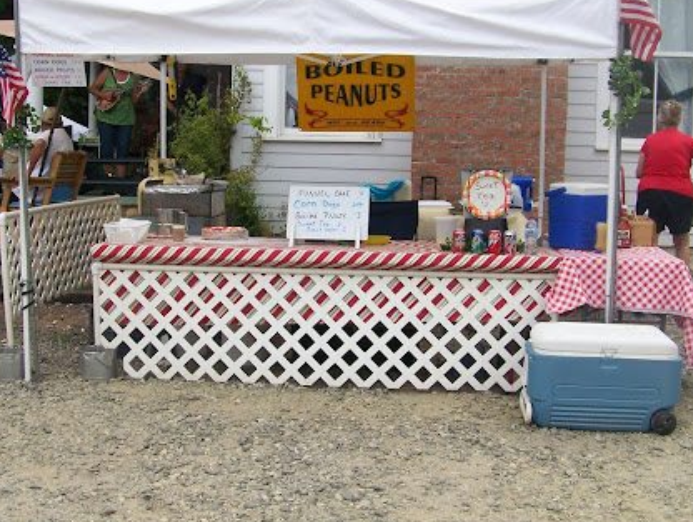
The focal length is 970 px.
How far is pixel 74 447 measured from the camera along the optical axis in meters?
4.72

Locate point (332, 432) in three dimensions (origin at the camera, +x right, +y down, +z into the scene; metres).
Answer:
(-0.07, 0.88, 5.02)

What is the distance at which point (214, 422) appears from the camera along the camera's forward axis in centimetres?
513

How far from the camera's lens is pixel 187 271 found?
19.0 ft

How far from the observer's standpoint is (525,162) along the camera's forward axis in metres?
9.39

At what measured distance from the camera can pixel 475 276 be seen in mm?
5708

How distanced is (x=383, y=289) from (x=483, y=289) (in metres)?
0.59

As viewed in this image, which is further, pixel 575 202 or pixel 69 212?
pixel 69 212

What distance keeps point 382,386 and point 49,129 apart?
596 cm

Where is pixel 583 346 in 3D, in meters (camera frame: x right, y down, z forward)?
(1.20, 0.43, 4.96)

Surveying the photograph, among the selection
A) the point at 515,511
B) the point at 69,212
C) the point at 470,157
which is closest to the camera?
the point at 515,511

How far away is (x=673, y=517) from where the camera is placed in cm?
407

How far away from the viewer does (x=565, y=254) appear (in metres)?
5.88

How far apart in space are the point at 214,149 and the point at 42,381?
13.8 ft

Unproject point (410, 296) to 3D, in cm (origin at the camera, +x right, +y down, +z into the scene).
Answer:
(38, 21, 578)

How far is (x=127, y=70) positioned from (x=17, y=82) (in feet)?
18.5

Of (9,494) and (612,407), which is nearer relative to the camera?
(9,494)

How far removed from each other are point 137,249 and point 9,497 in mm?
2025

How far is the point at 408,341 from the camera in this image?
5746 mm

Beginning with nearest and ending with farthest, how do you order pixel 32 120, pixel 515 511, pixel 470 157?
pixel 515 511 < pixel 32 120 < pixel 470 157

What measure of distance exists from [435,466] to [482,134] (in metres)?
5.35

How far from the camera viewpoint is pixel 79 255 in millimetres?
7985

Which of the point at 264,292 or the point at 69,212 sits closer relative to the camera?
the point at 264,292
